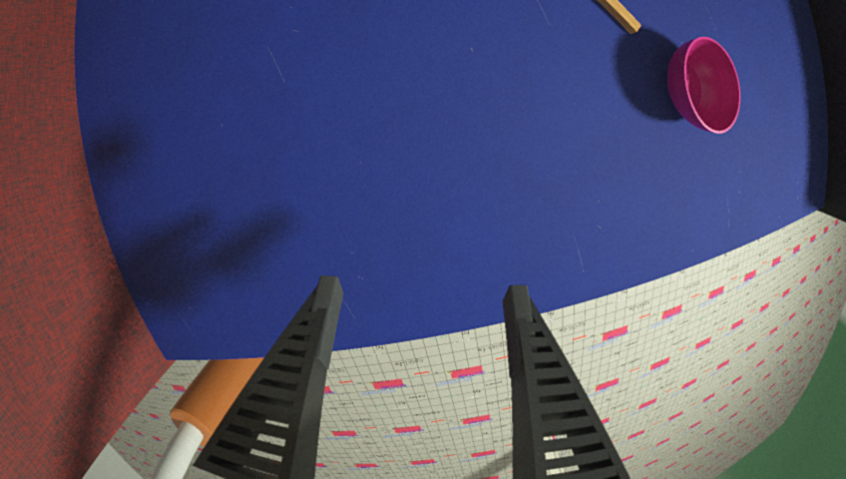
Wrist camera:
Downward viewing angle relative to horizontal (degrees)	71
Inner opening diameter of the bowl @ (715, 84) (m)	0.077
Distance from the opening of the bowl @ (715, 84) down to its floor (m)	0.038
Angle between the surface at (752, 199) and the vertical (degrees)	90
